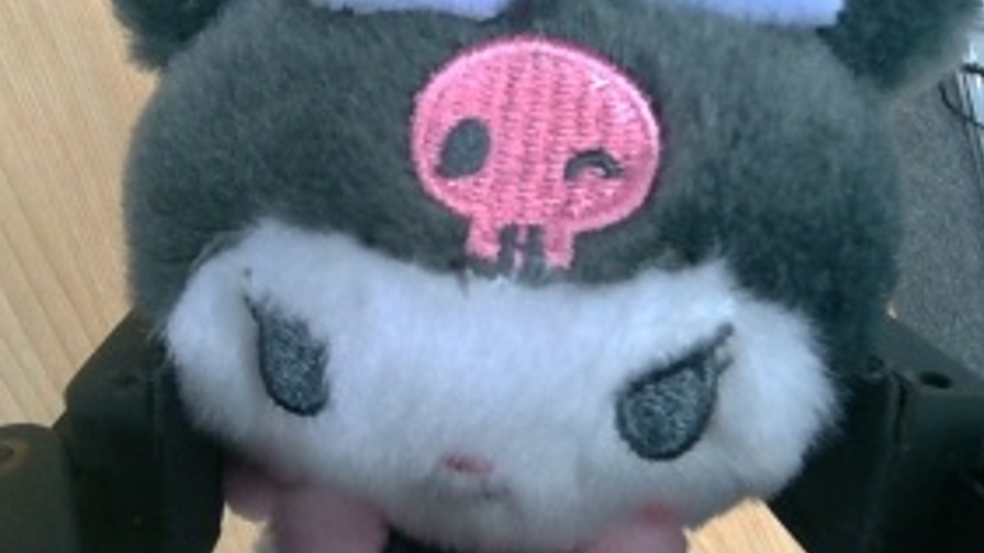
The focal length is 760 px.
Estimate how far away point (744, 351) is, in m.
0.07
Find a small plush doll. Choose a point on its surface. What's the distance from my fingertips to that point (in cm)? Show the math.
Where the fingertips would meet: pixel (479, 299), depth: about 11.2 cm
Small plush doll: pixel (516, 211), depth: about 6.0 cm
Forward = object depth - fingertip depth = 6.0 - 11.2 = -5.2 cm
Right of the fingertips: about -0.1 cm
Down from the fingertips: about -1.0 cm
Distance = sqrt(forward^2 + right^2 + down^2) = sqrt((-5.2)^2 + (-0.1)^2 + (-1.0)^2) = 5.3 cm
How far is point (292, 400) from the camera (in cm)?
6.8
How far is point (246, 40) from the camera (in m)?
0.06
